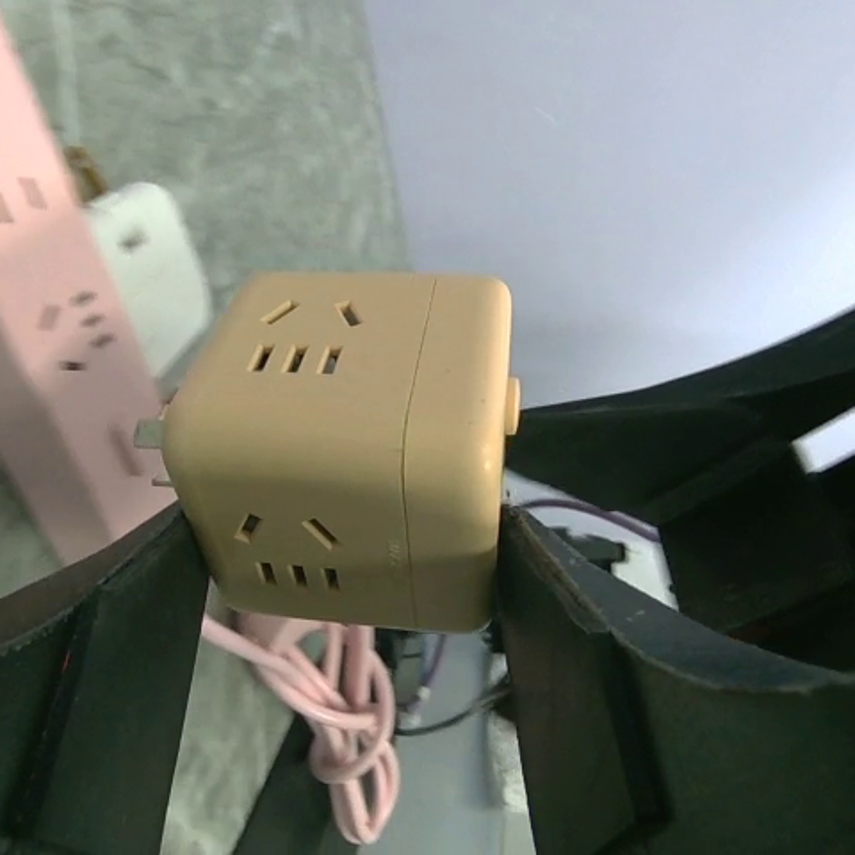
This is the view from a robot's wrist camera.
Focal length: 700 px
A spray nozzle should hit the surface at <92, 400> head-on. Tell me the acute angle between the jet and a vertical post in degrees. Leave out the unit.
2
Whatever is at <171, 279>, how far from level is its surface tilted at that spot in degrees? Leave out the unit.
0
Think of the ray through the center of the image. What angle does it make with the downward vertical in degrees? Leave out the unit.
76
